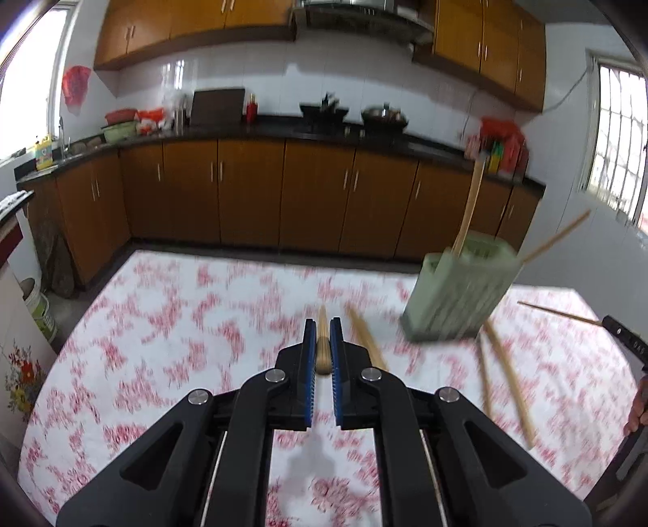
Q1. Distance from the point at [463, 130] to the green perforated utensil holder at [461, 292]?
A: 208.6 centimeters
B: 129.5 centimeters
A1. A: 208.6 centimeters

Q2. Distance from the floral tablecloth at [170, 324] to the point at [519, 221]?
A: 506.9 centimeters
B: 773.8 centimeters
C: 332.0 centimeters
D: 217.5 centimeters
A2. D: 217.5 centimeters

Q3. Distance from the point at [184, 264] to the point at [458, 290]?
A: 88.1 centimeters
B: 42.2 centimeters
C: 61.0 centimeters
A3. B: 42.2 centimeters

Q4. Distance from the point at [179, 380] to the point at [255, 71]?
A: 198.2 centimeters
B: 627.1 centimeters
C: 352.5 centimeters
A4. A: 198.2 centimeters

